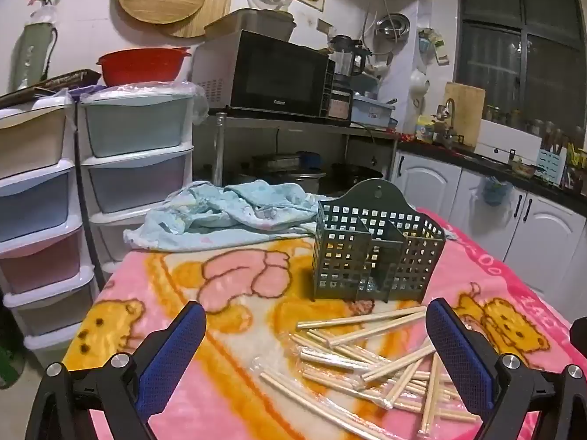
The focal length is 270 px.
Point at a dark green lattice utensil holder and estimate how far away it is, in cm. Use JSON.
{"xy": [376, 245], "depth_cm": 34.1}
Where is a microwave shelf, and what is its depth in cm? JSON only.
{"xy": [283, 124], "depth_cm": 85.8}
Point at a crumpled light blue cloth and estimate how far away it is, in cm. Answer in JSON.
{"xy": [225, 212], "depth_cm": 51.1}
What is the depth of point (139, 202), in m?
0.664
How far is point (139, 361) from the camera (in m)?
0.065
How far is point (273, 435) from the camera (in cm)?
18.2
